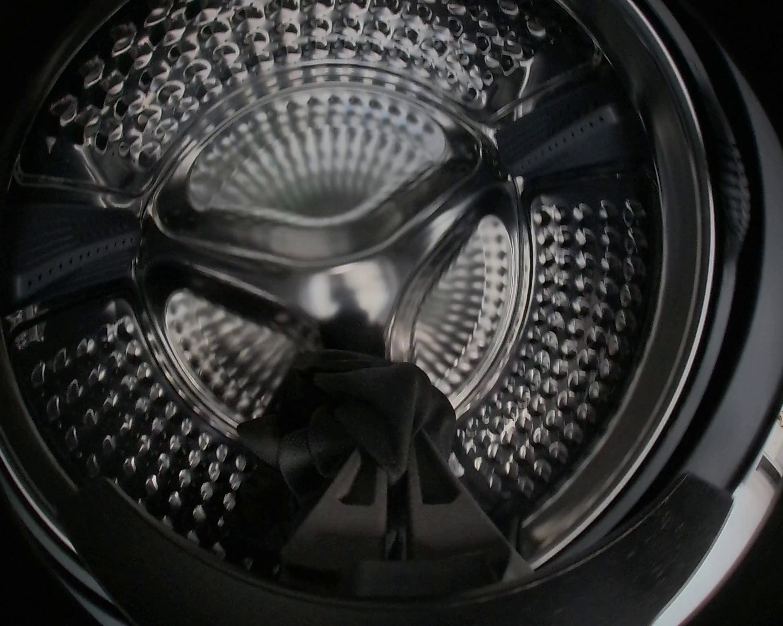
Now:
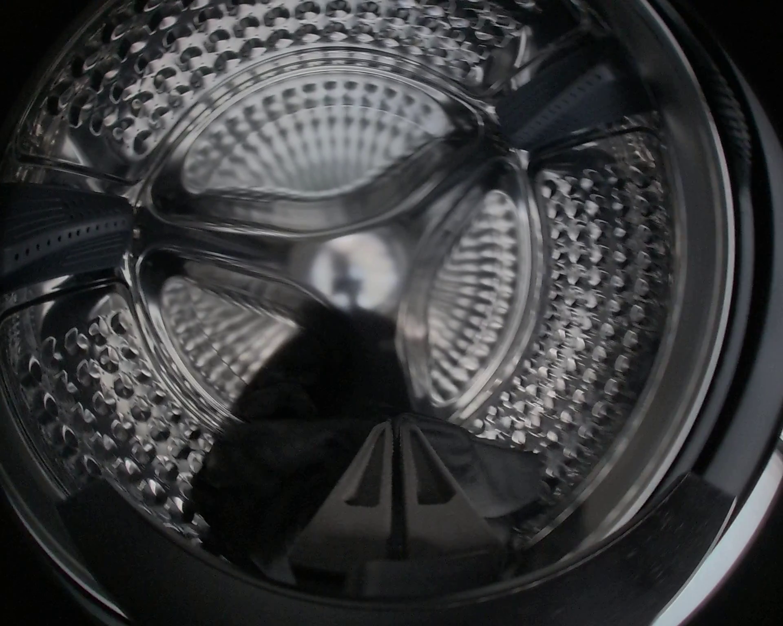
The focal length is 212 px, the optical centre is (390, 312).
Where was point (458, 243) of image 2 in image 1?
[452, 261]
